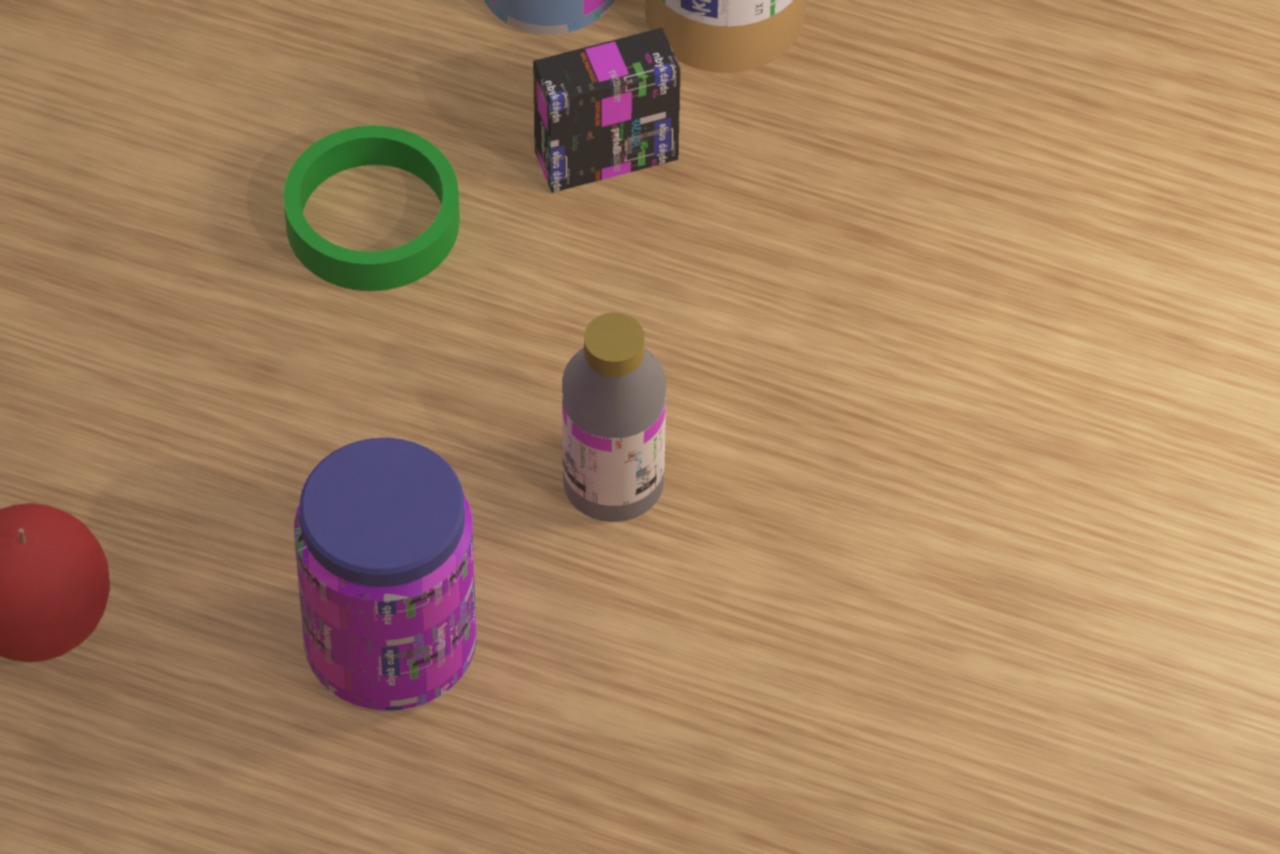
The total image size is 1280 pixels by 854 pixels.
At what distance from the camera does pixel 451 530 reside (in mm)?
2409

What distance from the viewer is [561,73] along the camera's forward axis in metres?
2.63

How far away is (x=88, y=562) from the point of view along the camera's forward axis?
97.47 inches

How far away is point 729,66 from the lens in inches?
107.45

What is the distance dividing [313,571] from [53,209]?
1.162ft

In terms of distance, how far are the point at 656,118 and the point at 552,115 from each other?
0.06 m

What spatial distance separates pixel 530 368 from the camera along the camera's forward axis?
261.9 centimetres

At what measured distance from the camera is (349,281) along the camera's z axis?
104.03 inches

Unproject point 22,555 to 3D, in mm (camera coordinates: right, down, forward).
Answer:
(-303, 63, 2463)

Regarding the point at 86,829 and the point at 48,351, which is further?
the point at 48,351

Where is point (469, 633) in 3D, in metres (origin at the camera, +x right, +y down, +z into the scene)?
(-0.084, 0.102, 2.486)

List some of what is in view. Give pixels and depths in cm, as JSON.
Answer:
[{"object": "jar", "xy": [386, 574], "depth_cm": 239.7}, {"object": "bottle", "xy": [613, 422], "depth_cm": 249.3}]

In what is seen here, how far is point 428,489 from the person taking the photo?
2.42m

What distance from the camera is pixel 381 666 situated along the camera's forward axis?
2458mm

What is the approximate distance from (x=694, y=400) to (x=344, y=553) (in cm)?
27.8

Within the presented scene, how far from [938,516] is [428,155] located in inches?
13.45

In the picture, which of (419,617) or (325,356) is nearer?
(419,617)
